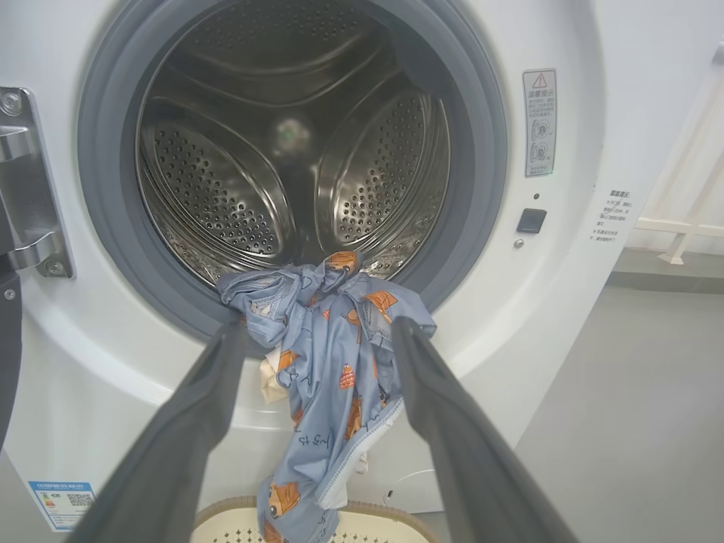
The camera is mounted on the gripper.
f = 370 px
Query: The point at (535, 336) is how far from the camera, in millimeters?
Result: 384 millimeters from the camera.
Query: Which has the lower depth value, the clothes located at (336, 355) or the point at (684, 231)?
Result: It looks like the clothes located at (336, 355) is nearer.
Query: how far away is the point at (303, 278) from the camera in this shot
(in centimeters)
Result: 38.7 centimeters from the camera.
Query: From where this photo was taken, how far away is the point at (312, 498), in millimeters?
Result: About 327 millimeters from the camera.
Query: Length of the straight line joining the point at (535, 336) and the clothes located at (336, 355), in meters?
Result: Approximately 0.203 meters.
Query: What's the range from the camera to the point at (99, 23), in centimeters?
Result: 19.8 centimeters.
